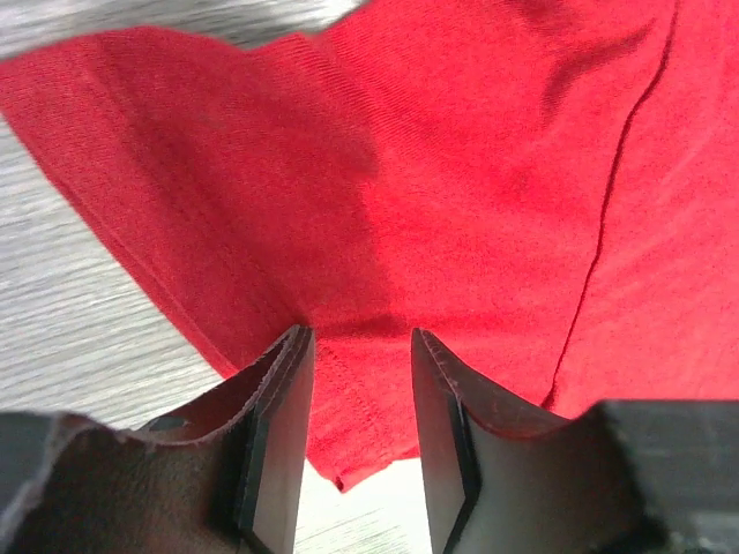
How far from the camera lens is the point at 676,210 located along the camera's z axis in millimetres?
177

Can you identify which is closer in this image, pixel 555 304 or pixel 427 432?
pixel 427 432

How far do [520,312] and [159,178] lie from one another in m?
0.136

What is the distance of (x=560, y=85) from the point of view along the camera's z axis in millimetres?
129

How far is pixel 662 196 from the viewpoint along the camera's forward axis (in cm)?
17.0

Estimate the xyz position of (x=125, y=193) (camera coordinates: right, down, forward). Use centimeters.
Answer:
(-6.0, -2.1, 10.9)

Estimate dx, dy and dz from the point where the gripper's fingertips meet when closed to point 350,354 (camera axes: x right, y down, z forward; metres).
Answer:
(-0.004, 0.009, 0.015)

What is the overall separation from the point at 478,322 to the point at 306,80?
0.357 feet

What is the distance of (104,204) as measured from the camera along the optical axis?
0.359 ft

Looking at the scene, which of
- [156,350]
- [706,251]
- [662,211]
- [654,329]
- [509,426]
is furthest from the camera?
[654,329]

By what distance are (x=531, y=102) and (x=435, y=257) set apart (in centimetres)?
5.5

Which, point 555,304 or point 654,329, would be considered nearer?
point 555,304

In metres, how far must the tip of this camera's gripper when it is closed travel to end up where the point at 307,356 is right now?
0.026

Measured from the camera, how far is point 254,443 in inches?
2.78

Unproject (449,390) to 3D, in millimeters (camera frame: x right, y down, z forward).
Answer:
(16, 22, 89)

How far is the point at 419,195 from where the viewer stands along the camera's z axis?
13.6 cm

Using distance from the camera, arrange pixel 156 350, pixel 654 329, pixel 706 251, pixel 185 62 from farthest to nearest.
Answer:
pixel 654 329, pixel 706 251, pixel 156 350, pixel 185 62

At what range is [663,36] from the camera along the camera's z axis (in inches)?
5.14

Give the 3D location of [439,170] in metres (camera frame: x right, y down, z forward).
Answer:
(0.020, -0.032, 0.133)

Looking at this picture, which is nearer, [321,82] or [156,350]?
[321,82]

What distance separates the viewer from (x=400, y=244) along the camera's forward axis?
0.471 ft

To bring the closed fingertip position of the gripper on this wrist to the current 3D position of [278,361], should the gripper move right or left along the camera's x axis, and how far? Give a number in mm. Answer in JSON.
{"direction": "left", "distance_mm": 18}

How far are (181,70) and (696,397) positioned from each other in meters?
0.317

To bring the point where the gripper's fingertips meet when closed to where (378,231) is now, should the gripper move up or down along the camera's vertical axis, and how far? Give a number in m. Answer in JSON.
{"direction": "up", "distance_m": 0.033}

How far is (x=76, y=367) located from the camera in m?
0.133

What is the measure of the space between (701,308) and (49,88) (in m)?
0.271

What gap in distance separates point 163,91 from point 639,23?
0.417 ft
